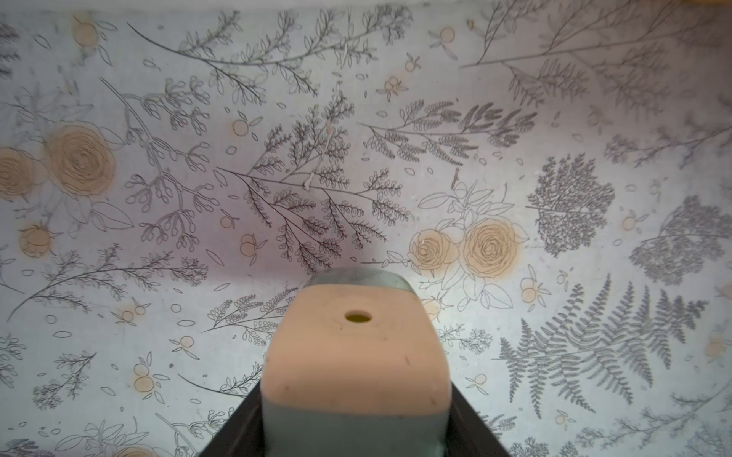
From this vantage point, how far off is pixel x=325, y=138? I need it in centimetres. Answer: 15.7
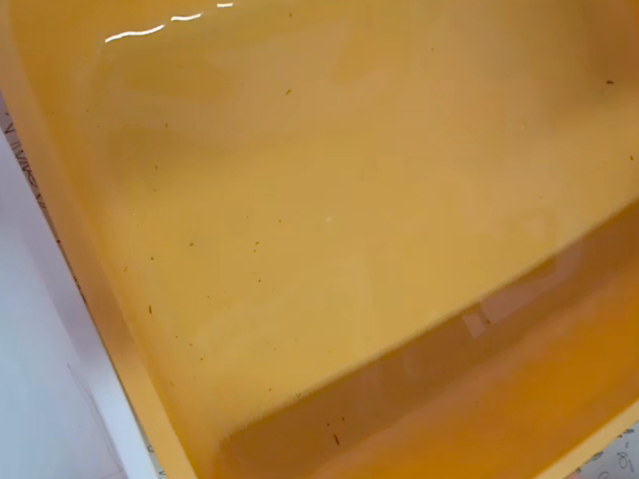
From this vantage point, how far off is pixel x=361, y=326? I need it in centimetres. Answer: 25.4
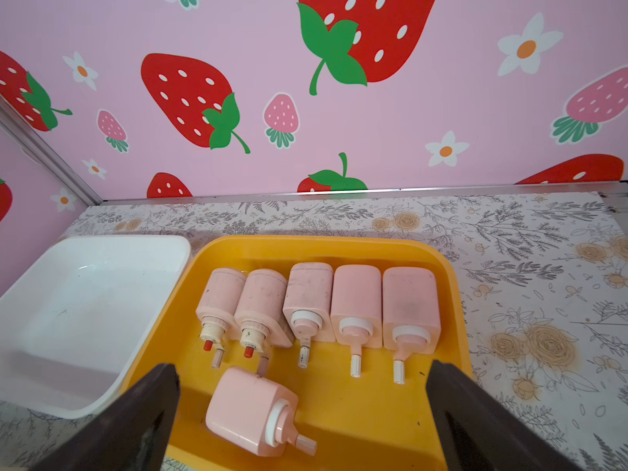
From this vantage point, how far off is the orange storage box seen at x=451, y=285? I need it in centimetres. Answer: 28.0
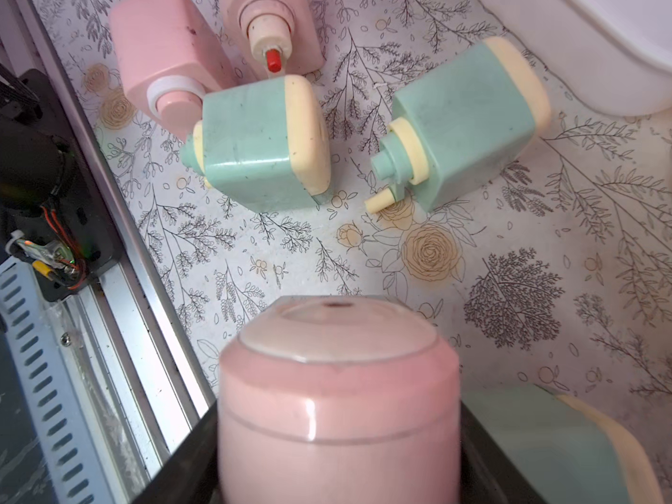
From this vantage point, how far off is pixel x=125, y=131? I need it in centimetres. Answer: 27.2
